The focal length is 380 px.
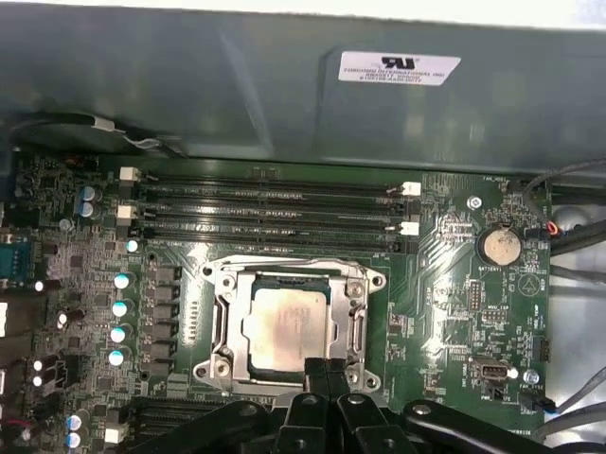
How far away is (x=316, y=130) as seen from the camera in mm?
158

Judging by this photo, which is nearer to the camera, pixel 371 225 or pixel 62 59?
pixel 62 59

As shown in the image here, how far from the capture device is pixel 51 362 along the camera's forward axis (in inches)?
7.93

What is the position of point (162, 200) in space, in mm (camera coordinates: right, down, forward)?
(-77, -17, 207)

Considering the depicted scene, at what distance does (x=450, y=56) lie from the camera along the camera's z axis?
0.303 ft

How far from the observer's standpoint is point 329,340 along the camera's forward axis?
19.9cm

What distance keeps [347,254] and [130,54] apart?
0.142m

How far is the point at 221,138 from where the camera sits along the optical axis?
0.186m

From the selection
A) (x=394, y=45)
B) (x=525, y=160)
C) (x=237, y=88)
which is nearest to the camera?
(x=394, y=45)

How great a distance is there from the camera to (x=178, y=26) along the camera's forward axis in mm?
87

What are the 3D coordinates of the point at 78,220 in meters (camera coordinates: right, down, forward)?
(-0.126, -0.006, 0.211)

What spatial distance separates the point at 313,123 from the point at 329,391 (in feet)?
0.327

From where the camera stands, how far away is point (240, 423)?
0.338ft

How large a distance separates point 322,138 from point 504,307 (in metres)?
0.138

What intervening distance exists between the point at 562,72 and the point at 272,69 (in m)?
0.077

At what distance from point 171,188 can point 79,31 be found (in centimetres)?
12.0

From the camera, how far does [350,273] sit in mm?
205

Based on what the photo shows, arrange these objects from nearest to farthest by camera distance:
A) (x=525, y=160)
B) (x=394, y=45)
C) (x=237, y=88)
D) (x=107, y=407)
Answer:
(x=394, y=45)
(x=237, y=88)
(x=525, y=160)
(x=107, y=407)

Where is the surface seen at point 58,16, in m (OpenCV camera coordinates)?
(-0.056, -0.050, 0.087)

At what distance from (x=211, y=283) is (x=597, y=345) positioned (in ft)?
0.747

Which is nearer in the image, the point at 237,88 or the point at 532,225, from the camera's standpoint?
the point at 237,88

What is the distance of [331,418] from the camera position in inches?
4.40
